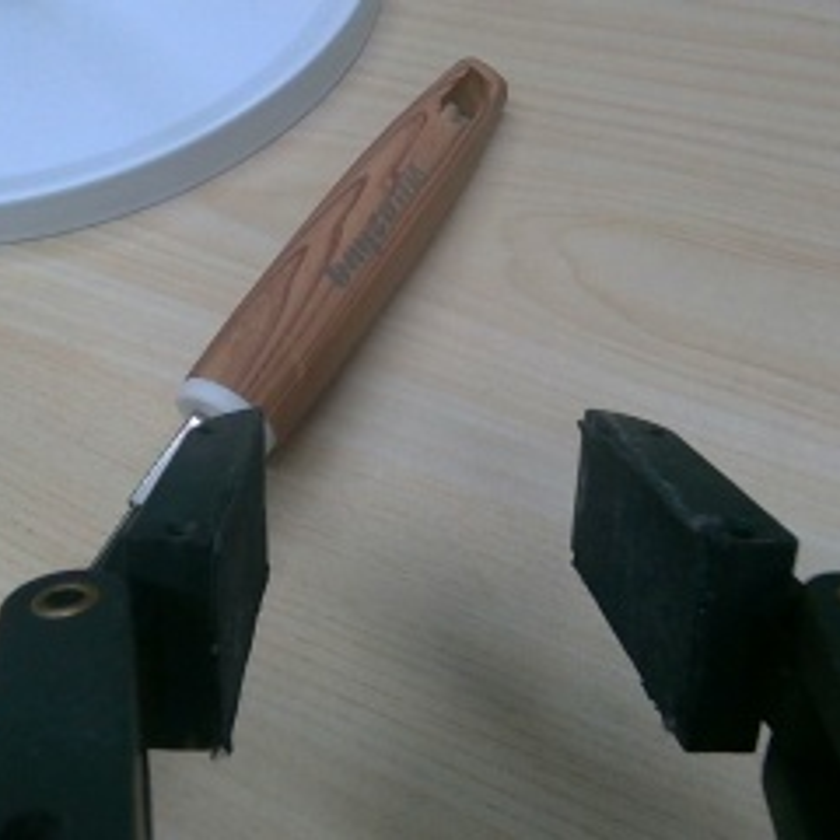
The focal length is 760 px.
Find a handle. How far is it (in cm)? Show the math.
Position in the image: (281, 348)
Endpoints: (309, 217), (396, 282)
Size in the image = √((396 − 309)² + (282 − 217)²) = 109 px
Physical size ≈ 2.2 cm
Depth = focal length × physical size / size in the image = 760 × 2.2 / 109 = 15.3 cm
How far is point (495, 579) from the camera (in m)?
0.138
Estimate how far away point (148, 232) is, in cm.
19.0
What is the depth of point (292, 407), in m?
0.144
